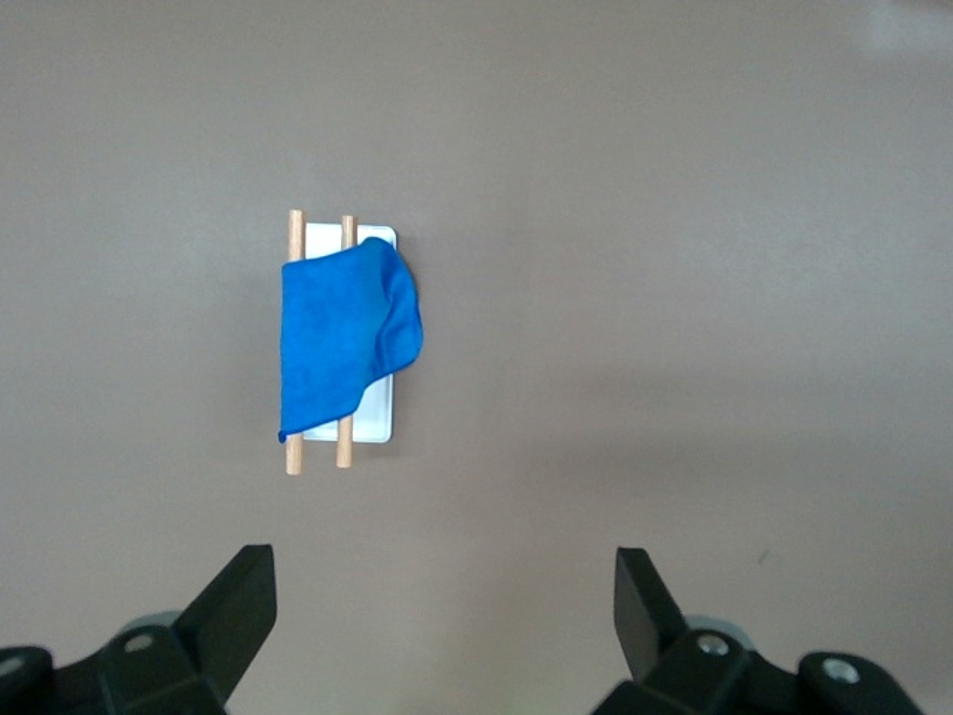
**How far should the hand move laterally to line up with the towel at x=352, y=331, in m? Round it.**
Left by 0.11 metres

**Guess how far the towel is from the lens. Use m. Round it.**
0.54 metres

**up or down, gripper frame, gripper line to the towel, how far
Use m. Round it.**
Up by 0.06 metres

